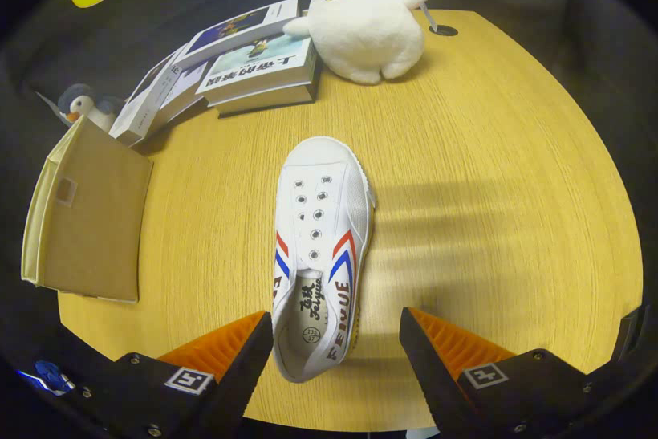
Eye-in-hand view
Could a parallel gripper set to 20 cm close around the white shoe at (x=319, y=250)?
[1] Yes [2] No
[1] Yes
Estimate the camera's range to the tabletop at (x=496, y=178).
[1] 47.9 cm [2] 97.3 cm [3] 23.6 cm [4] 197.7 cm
[3] 23.6 cm
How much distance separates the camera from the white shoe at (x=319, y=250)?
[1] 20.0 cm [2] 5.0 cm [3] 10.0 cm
[1] 20.0 cm
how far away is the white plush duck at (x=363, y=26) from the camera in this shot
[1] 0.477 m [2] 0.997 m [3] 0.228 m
[3] 0.228 m
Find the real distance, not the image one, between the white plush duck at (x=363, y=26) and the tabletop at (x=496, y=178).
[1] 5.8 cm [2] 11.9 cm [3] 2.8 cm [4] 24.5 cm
[4] 24.5 cm
